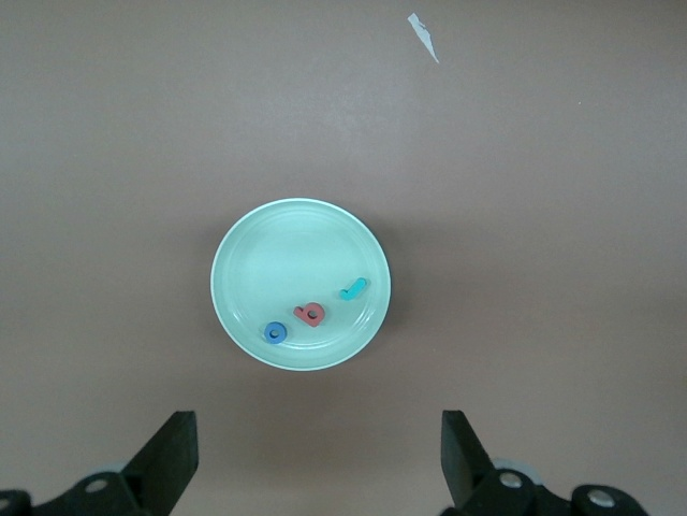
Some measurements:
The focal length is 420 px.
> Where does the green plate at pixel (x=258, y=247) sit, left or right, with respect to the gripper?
Left.
